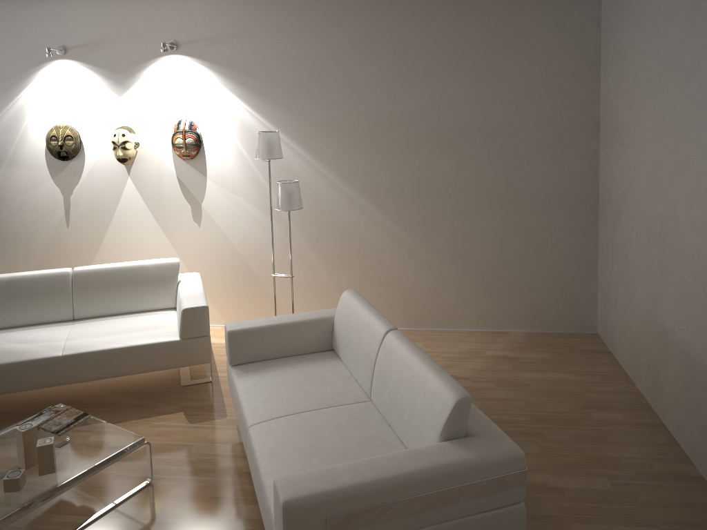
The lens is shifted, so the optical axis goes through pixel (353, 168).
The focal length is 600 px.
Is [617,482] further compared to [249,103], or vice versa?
[249,103]

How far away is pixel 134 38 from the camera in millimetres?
4975

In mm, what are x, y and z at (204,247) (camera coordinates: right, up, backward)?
(-1252, -666, -5087)

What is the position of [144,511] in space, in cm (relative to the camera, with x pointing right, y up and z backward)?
(-96, -158, -278)

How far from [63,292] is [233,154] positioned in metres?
1.62

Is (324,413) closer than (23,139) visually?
Yes

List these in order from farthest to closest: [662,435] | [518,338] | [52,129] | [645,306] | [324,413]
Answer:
[52,129]
[518,338]
[645,306]
[662,435]
[324,413]

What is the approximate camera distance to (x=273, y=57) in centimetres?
485

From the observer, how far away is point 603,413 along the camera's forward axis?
3.54 m

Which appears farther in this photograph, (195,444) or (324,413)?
(195,444)

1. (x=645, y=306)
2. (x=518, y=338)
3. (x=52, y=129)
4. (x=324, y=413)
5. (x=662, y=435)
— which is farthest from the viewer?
(x=52, y=129)

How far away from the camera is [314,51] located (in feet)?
15.7

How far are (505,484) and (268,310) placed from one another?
10.4 ft

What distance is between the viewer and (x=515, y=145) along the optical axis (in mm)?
4684

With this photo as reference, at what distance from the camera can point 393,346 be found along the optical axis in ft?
9.22

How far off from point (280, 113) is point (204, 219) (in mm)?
1106

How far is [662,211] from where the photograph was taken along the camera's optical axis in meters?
3.38

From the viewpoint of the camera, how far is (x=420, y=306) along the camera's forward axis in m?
4.91

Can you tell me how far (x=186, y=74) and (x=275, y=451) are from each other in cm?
328

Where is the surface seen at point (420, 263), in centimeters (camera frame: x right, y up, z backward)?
(54, -77, -487)

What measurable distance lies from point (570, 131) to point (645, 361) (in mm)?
1735

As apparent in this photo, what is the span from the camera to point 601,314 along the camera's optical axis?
15.2ft

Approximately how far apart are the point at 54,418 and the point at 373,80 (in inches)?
122
